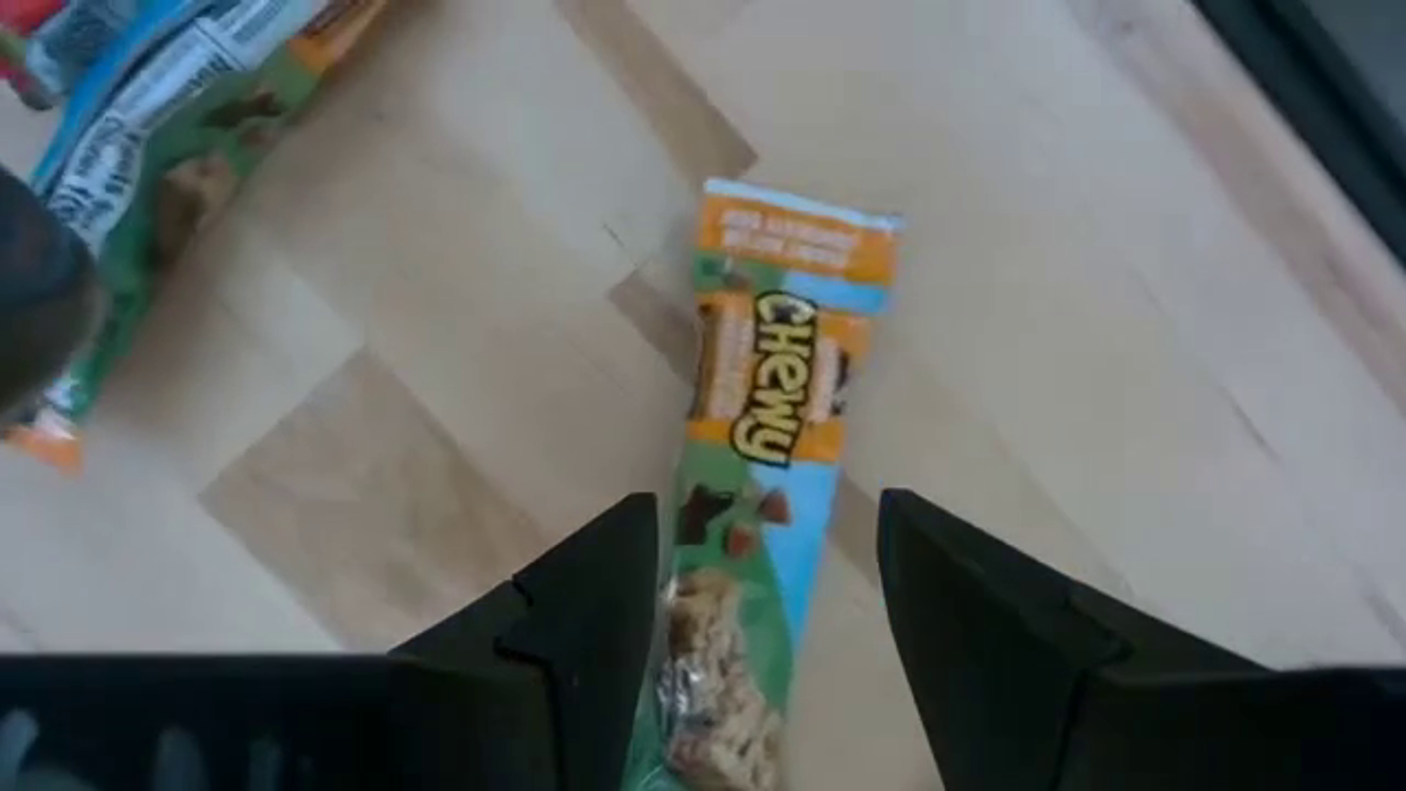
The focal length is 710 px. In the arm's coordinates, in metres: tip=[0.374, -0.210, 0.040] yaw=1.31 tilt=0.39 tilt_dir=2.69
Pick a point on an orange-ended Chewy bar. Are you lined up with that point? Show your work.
Orange-ended Chewy bar: pixel (756, 517)
Where the gripper would land: (749, 506)
Error right in the image ≈ 0.001 m
Error up in the image ≈ -0.002 m
Image right, in the arm's axes = (cos(yaw), sin(yaw)) = (cos(1.31), sin(1.31)) = (0.258, 0.966)
Image up, in the arm's axes = (-sin(yaw), cos(yaw)) = (-0.966, 0.258)
Move = error right × image right + error up × image up = 0.001 × (0.258, 0.966) + (-0.002) × (-0.966, 0.258) = (0.002, 0.000) m
Goal = tip + move = (0.374, -0.210) + (0.002, 0.000) = (0.376, -0.210) m
Length of the move = √(0.002² + 0.000²) = 0.002 m
Lined up (within 0.02 m)? 0.002 < 0.02, so yes
